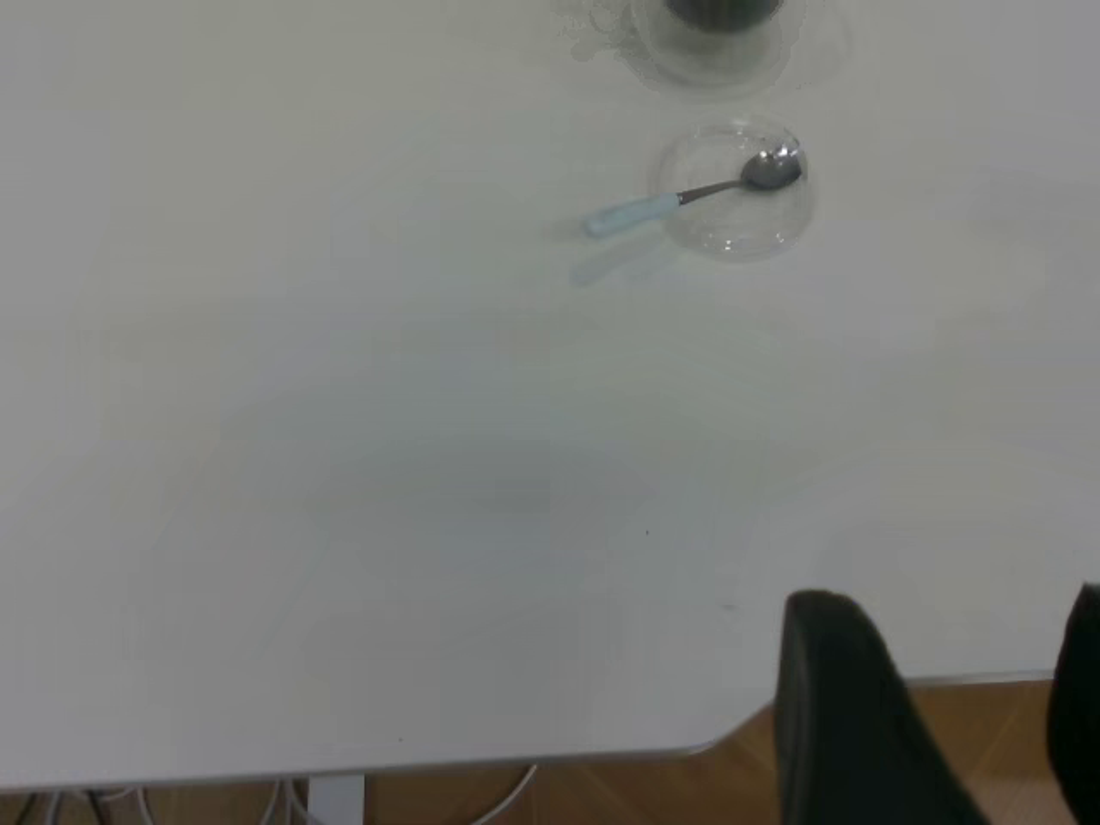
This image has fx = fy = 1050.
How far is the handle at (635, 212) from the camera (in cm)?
55.8
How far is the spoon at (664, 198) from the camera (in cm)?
56.7
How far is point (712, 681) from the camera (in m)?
0.453
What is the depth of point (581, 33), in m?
0.608
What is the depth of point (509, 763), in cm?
44.2
